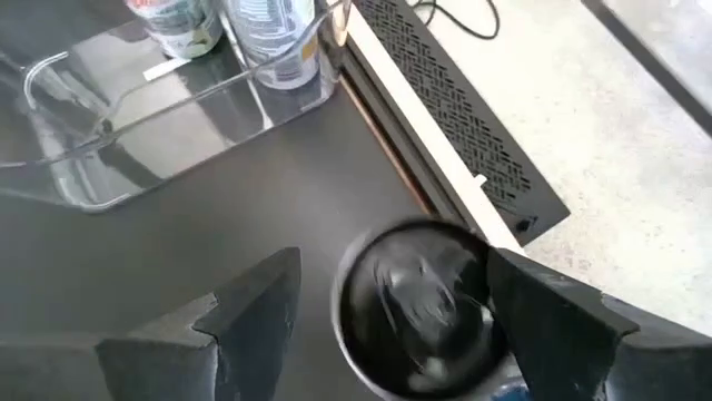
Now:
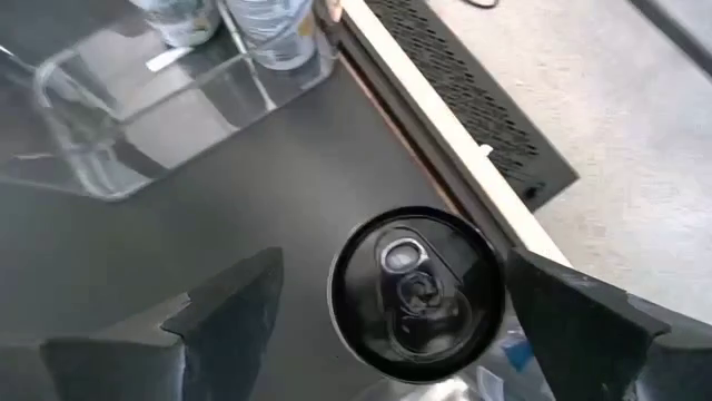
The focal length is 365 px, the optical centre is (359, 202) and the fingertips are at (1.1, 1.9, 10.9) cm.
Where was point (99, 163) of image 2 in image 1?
[84, 170]
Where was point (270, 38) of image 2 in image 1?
[273, 58]
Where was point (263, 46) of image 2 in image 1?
[265, 65]
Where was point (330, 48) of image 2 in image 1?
[333, 71]
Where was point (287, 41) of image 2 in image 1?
[290, 62]
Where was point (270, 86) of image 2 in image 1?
[269, 104]
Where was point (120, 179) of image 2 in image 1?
[106, 189]
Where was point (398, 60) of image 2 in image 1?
[398, 85]
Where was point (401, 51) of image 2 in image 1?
[401, 76]
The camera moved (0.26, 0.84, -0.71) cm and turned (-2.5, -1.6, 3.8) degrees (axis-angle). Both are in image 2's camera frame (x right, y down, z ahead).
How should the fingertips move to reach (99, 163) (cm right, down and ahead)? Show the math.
Same point in image 1: (84, 170)
Lens distortion: small, but the shift is too small to rely on once the turn is undone
Depth ≈ 22.1 cm
Right of the camera ≈ -16.0 cm
Down from the camera ≈ -2.4 cm
From the fingertips = (right, down, depth) − fingertips = (-16.0, -2.4, 22.1) − (1.1, 1.9, 10.9) = (-17.1, -4.3, 11.2) cm
Would closing now pinch that exact spot? no
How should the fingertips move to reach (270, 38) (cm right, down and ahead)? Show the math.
Same point in image 1: (273, 58)
Lens distortion: small
Corrected for the turn = (273, 58) rotated by (2.5, 1.6, -3.8) degrees = (272, 46)
Shift in y = 46 − 38 = 8 px, too small to triangulate
Depth ≈ 25.2 cm
Right of the camera = (x − centre x) × depth / focal length = (270 − 359) × 25.2 / 365 = -6.1 cm
Down from the camera = (y − centre y) × depth / focal length = (38 − 202) × 25.2 / 365 = -11.3 cm
From the fingertips = (right, down, depth) − fingertips = (-6.1, -11.3, 25.2) − (1.1, 1.9, 10.9) = (-7.2, -13.2, 14.3) cm
Would closing now pinch that exact spot? no
